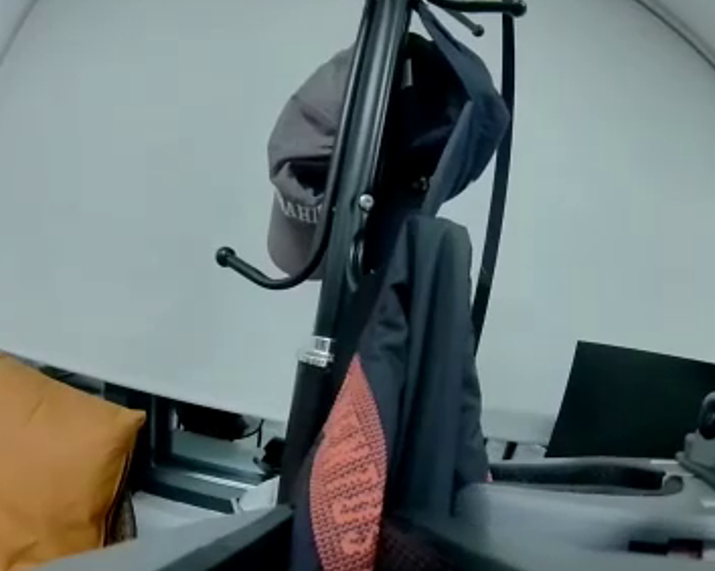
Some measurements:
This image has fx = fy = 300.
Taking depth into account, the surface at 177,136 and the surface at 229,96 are 15.1 centimetres apart.
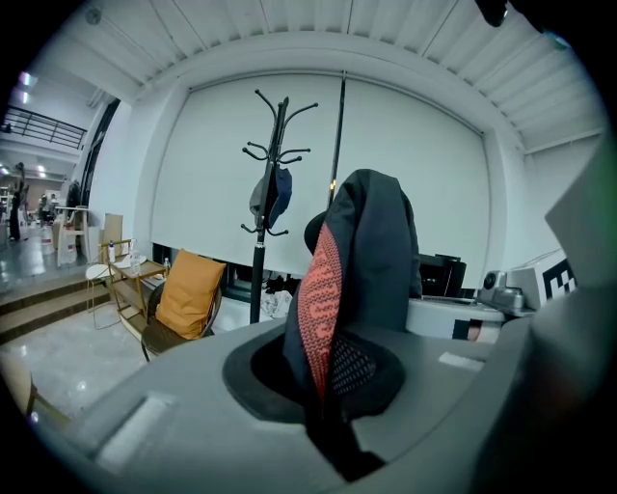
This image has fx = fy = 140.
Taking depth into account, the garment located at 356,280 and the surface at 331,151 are 109.7 centimetres apart.
